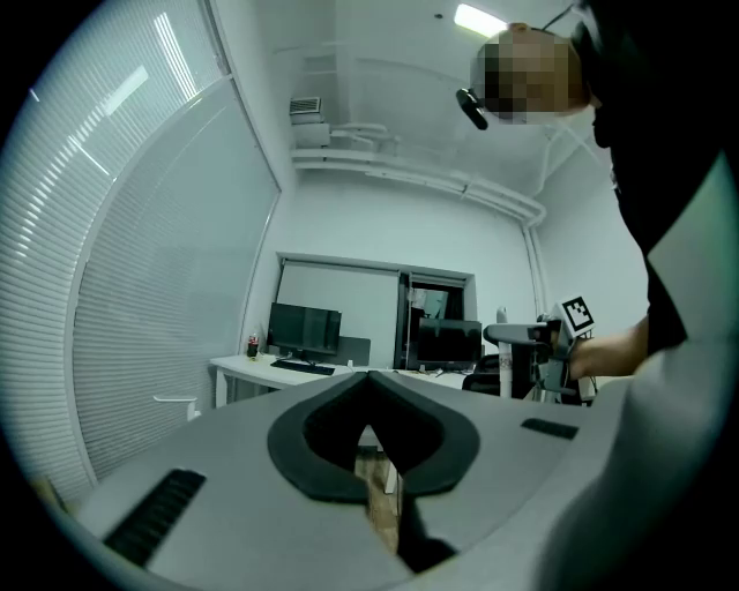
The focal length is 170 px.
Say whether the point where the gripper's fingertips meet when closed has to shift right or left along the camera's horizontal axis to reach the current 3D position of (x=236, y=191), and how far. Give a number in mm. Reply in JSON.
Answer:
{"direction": "left", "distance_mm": 918}

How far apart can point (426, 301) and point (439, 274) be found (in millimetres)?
345

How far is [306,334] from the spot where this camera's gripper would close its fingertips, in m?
1.365

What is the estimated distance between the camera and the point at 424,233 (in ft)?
6.071

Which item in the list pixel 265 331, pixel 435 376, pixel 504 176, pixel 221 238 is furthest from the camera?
pixel 504 176

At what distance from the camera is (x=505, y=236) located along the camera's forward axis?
1990mm

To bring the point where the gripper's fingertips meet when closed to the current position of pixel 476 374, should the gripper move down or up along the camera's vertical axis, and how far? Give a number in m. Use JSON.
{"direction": "down", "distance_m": 0.370}

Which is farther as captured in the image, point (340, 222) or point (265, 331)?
point (340, 222)

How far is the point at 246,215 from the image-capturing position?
3.679ft

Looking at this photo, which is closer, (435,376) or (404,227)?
(435,376)

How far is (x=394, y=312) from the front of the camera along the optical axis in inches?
68.78

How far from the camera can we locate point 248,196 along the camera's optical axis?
1.090m

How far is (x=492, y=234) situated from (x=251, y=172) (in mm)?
2725

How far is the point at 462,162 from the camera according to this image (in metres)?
1.745

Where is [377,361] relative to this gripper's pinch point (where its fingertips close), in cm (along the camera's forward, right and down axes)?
(150.4, 8.7, 62.4)

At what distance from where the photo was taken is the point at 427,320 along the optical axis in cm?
137.6

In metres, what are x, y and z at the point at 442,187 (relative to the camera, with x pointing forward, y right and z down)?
(1.777, 0.891, -1.235)

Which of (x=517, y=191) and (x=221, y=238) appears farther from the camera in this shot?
(x=517, y=191)

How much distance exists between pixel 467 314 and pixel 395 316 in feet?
2.850

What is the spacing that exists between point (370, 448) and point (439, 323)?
49.34 inches

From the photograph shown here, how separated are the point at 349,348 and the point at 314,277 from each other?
81.8 centimetres

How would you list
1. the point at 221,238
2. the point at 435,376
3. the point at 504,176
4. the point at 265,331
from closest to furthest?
the point at 221,238, the point at 435,376, the point at 265,331, the point at 504,176

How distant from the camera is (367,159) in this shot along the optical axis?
154.8cm

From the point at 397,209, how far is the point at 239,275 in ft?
5.725

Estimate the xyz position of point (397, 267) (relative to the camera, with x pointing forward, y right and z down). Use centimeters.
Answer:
(179.5, 32.0, -26.2)

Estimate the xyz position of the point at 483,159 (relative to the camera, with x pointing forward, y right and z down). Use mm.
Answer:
(1643, 1469, -1680)

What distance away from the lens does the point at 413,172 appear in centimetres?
173.8
